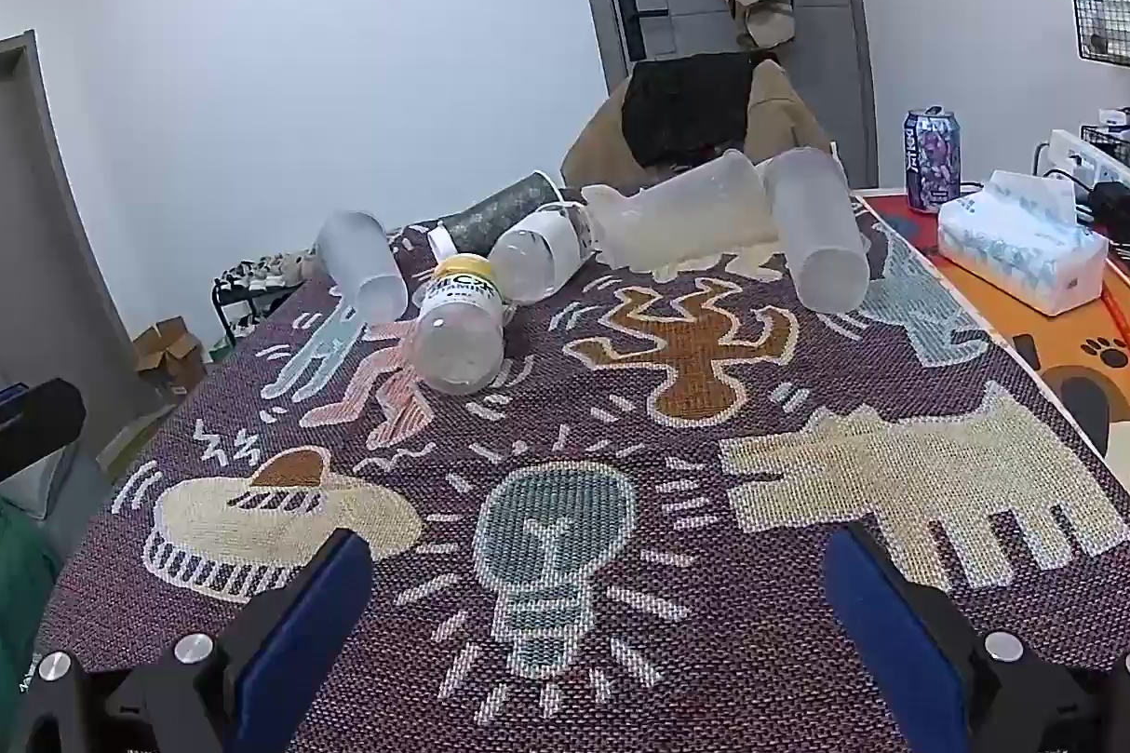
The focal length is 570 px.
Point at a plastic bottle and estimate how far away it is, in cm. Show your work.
Location: (457, 333)
Edge pixels: (416, 324), (503, 324)
Size in the image = 503 - 416 = 87 px
Physical size ~ 6.0 cm
Distance = focal length * physical size / size in the image = 570 * 6.0 / 87 = 39.3 cm
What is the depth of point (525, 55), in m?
1.68
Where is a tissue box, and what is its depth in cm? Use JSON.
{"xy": [1015, 232], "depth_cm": 35.2}
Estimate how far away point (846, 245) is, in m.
0.37
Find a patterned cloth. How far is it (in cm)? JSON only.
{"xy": [597, 703], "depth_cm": 18.6}
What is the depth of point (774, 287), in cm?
44.1
